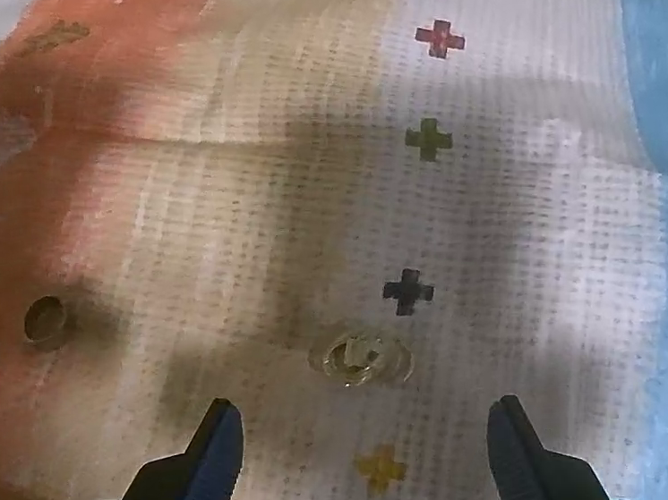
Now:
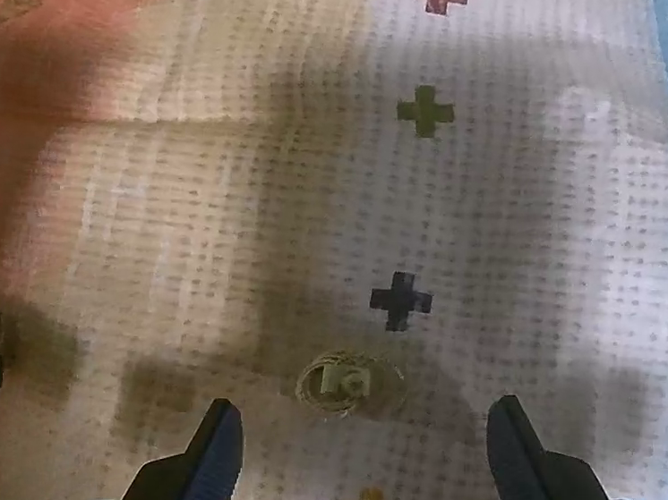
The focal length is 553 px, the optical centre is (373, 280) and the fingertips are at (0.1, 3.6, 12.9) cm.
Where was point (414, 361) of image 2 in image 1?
[420, 339]
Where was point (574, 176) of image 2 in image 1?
[550, 191]
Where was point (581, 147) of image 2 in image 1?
[556, 168]
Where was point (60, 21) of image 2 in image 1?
[109, 50]
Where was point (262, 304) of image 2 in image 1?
[293, 294]
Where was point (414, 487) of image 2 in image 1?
[419, 441]
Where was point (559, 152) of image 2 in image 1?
[537, 172]
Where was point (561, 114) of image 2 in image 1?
[540, 141]
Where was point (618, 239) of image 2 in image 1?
[586, 241]
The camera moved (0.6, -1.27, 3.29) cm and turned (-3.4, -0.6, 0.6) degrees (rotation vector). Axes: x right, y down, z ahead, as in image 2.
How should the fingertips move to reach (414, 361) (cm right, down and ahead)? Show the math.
In image 1: (420, 339)
Lens distortion: small
Corrected for the turn = (420, 339) rotated by (3.4, 0.6, -0.6) degrees = (426, 305)
Parallax in y = 305 - 361 = -56 px
Pixels from centre = 305 - 280 = 25 px
Depth = (focal length × move down - pixels from centre × move ahead) / parallax = (553 × (-1.27) - 25 × 3.29) / (-56) = (-702.31 - 82.25) / (-56) = -784.56 / (-56) = 14.0 cm
Right of the camera = (x - centre x) × depth / focal length = (414 - 373) × 14.0 / 553 = 1.0 cm
Down from the camera = (y - centre y) × depth / focal length = (361 - 280) × 14.0 / 553 = 2.1 cm
Offset = (right, down, depth) - fingertips = (1.0, 2.1, 14.0) - (0.1, 3.6, 12.9) = (0.9, -1.5, 1.1) cm
Between the fingers? maybe
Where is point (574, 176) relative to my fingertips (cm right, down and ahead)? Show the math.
In image 1: (550, 191)
Lens distortion: noticeable, but triangulation still works here
Corrected for the turn = (550, 191) rotated by (3.4, 0.6, -0.6) degrees = (557, 155)
Parallax in y = 155 - 176 = -21 px
Pixels from centre = 155 - 280 = -125 px
Depth = (focal length × move down - pixels from centre × move ahead) / parallax = (553 × (-1.27) - (-125) × 3.29) / (-21) = (-702.31 - (-411.25)) / (-21) = -291.06 / (-21) = 13.9 cm
Right of the camera ≈ 5.4 cm
Down from the camera ≈ -2.8 cm
Offset = (right, down, depth) - fingertips = (5.4, -2.8, 13.9) - (0.1, 3.6, 12.9) = (5.3, -6.4, 1.0) cm
Between the fingers? no
